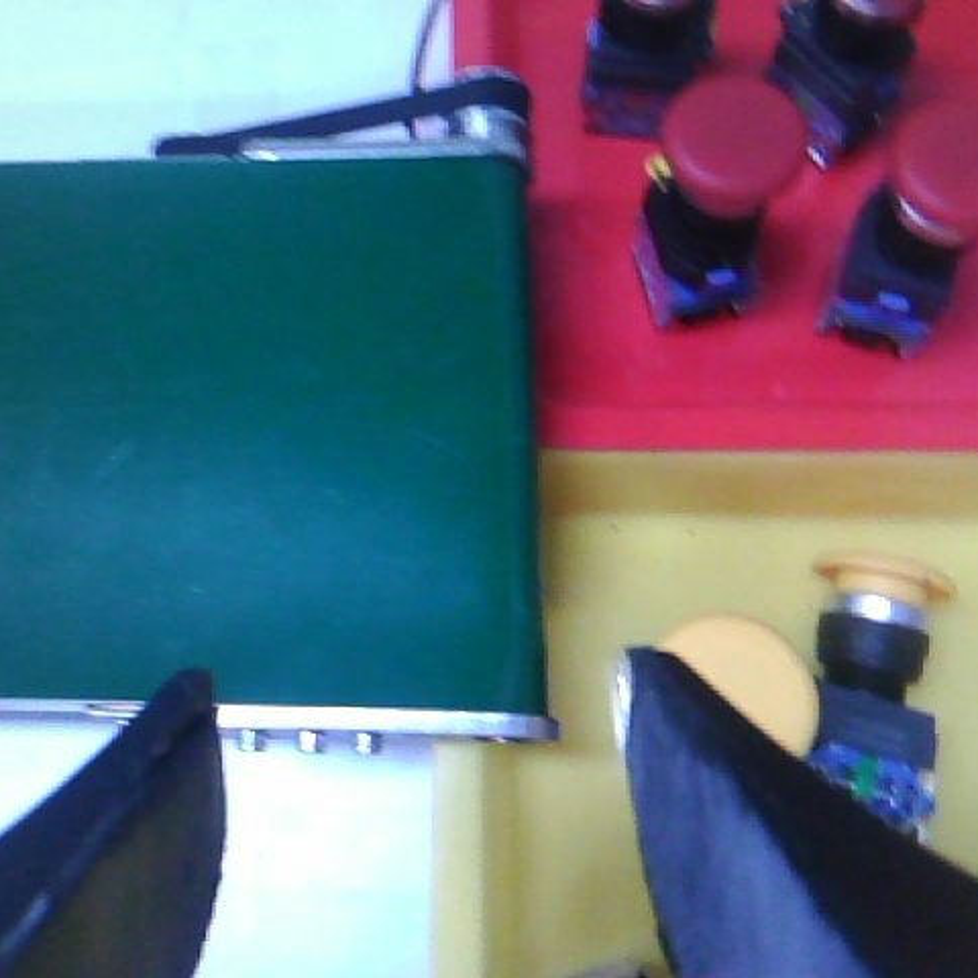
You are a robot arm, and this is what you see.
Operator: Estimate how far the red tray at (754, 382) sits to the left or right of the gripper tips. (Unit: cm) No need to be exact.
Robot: Right: 11 cm.
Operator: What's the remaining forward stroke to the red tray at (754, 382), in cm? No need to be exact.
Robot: About 21 cm.
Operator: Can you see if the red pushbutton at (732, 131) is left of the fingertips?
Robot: Nope.
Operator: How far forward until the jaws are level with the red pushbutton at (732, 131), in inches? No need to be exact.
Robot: About 7 in.
